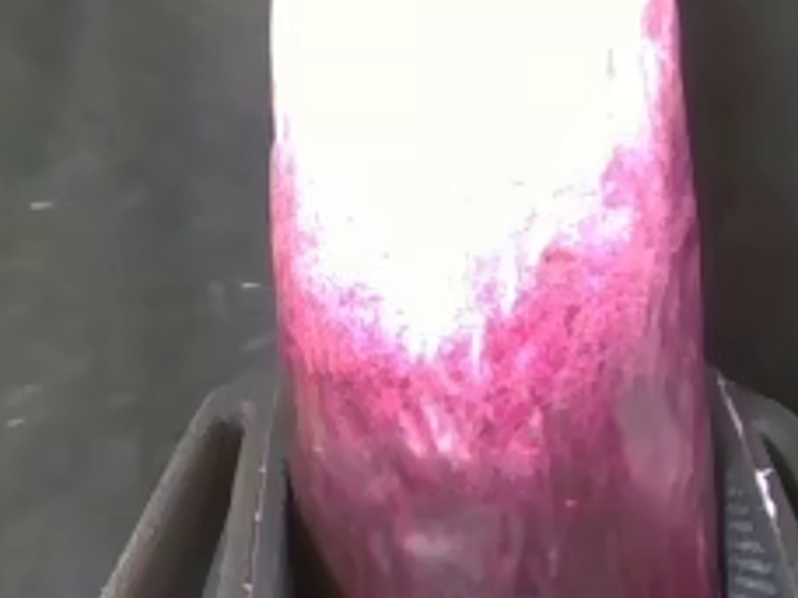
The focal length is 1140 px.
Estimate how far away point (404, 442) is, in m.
0.10
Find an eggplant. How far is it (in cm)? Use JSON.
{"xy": [488, 351], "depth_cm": 9.2}
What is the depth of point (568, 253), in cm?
9.0
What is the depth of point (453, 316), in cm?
9.1
